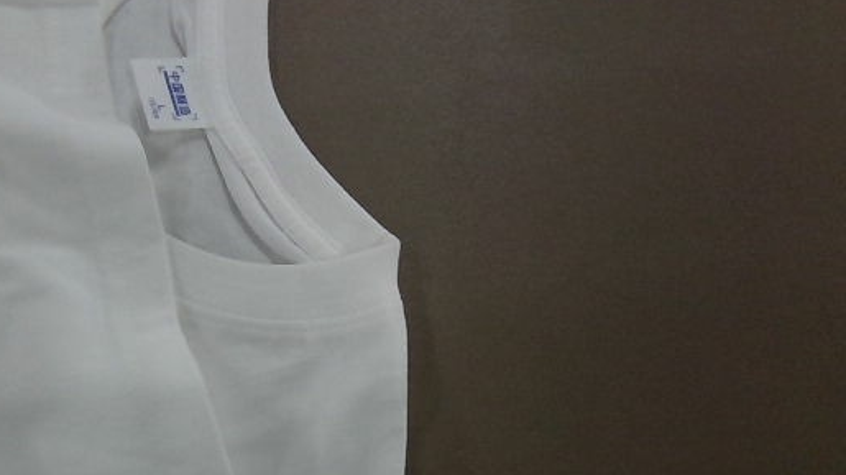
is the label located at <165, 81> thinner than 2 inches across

yes

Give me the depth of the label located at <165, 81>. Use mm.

288 millimetres

